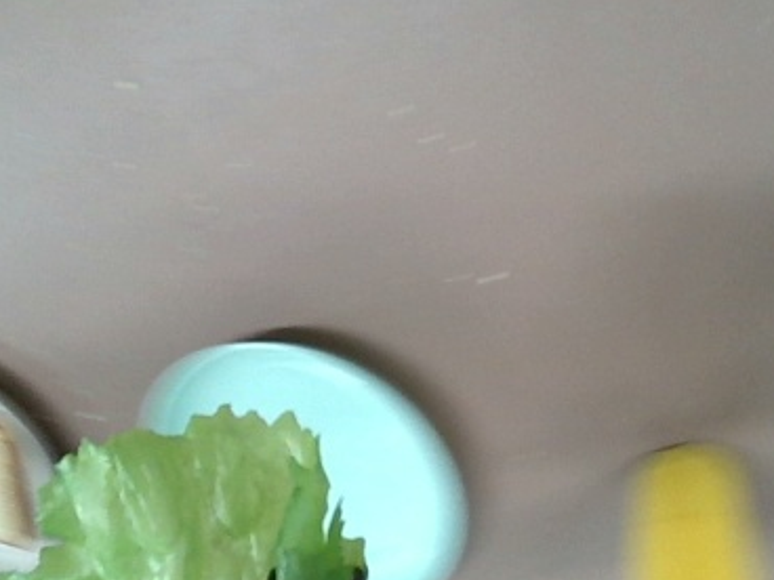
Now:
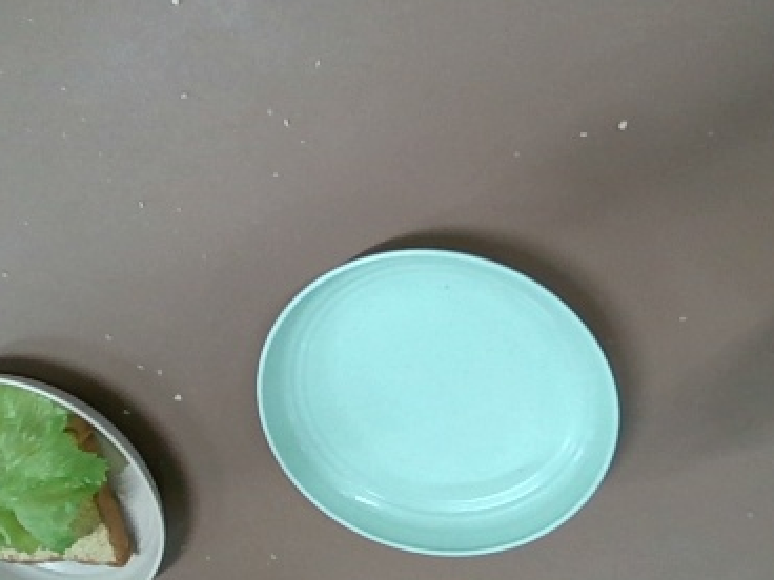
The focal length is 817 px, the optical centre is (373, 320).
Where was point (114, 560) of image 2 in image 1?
[8, 539]
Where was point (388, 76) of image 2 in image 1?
[295, 189]
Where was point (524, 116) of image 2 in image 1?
[408, 250]
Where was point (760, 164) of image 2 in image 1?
[608, 340]
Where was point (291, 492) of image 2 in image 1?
hidden
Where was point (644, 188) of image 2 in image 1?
[505, 336]
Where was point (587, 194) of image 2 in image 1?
[456, 329]
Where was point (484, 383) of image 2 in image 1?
[347, 471]
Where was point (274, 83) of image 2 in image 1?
[200, 171]
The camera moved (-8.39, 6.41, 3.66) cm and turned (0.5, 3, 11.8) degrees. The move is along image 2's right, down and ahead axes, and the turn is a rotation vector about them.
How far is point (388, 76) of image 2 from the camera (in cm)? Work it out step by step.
In image 1: (295, 189)
Lens distortion: small
Corrected for the turn = (295, 189) rotated by (-0.5, -3, -11.8) degrees = (227, 219)
Parallax in x = 227 - 388 = -161 px
Pixels from centre = 227 - 373 = -146 px
Depth = (focal length * move right - pixels from centre * move ahead) / parallax = (817 * (-8.39) - (-146) * 3.66) / (-161) = (-6854.63 - (-534.36)) / (-161) = -6320.27 / (-161) = 39.3 cm
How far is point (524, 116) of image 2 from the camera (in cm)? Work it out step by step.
In image 1: (408, 250)
Lens distortion: small
Corrected for the turn = (408, 250) rotated by (-0.5, -3, -11.8) degrees = (351, 256)
Parallax in x = 351 - 524 = -173 px
Pixels from centre = 351 - 373 = -22 px
Depth = (focal length * move right - pixels from centre * move ahead) / parallax = (817 * (-8.39) - (-22) * 3.66) / (-173) = (-6854.63 - (-80.52)) / (-173) = -6774.11 / (-173) = 39.2 cm
